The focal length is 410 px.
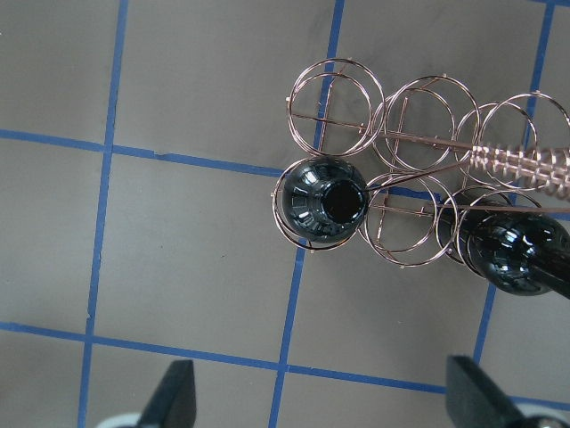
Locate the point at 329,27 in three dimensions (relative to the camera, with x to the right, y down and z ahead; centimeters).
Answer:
(4.4, -21.0, 46.9)

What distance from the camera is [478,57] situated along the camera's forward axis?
472mm

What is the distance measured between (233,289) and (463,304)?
11.17 inches

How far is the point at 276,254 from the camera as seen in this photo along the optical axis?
50.2cm

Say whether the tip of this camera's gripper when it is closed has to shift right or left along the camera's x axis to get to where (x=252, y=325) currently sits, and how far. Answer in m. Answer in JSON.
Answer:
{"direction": "left", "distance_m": 0.058}

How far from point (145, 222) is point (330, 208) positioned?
0.328 m

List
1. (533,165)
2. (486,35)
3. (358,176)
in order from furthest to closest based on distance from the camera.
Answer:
1. (486,35)
2. (358,176)
3. (533,165)

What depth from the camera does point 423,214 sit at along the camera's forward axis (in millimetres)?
488

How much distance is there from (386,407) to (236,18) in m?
0.509

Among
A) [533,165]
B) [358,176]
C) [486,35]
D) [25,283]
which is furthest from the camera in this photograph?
[25,283]

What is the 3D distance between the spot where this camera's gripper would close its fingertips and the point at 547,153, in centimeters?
12.6

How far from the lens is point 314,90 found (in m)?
0.478

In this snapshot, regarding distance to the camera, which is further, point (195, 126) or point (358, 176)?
point (195, 126)

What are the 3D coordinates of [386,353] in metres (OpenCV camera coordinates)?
(0.121, 0.178, 0.516)

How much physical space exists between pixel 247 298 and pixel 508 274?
0.296 metres

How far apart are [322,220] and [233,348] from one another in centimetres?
33.1

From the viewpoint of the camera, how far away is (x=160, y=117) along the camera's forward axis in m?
0.482

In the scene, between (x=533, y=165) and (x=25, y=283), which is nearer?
(x=533, y=165)

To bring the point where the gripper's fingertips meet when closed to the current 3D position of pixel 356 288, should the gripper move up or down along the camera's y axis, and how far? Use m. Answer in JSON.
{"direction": "down", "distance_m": 0.035}

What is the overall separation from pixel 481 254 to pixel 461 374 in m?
0.247

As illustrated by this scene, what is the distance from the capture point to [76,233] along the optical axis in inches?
19.69

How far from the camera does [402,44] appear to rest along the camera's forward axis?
47.1 cm

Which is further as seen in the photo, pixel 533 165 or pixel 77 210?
pixel 77 210

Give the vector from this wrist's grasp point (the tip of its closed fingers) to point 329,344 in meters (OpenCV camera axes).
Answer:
(0.039, 0.107, 0.356)

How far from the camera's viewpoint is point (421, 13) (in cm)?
46.6

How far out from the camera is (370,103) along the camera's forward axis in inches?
17.90

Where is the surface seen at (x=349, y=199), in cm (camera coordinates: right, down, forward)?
(3.4, -0.7, 23.7)
